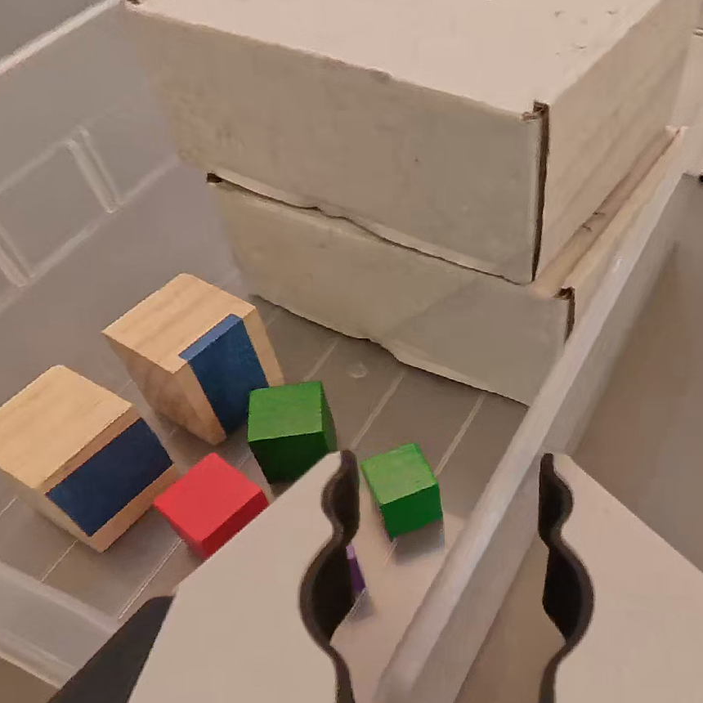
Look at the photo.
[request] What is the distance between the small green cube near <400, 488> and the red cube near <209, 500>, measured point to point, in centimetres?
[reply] 5.9cm
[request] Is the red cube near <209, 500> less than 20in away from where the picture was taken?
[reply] yes
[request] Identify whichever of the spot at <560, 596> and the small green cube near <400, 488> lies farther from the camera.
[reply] the small green cube near <400, 488>
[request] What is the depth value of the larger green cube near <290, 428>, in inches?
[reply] 8.7in
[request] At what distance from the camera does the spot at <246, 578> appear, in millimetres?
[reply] 93mm
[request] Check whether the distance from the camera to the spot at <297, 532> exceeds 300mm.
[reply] no
